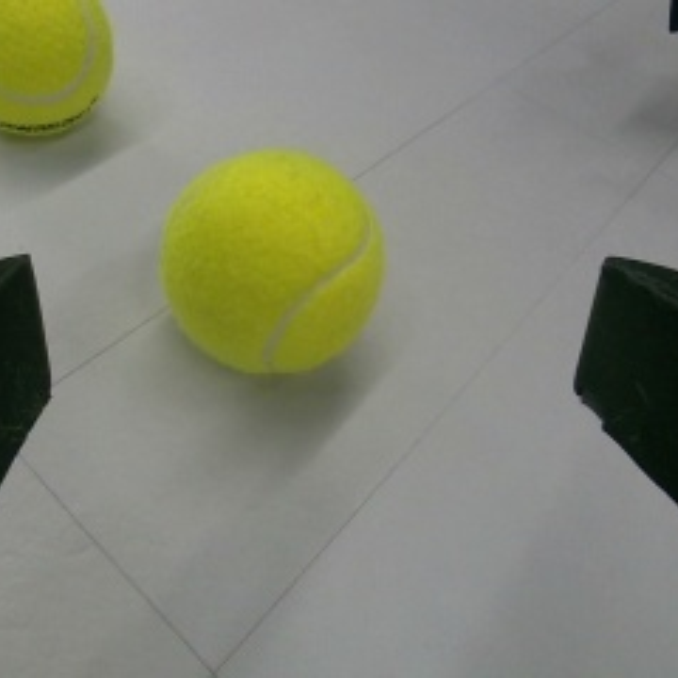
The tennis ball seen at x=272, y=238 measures 61 millimeters across.
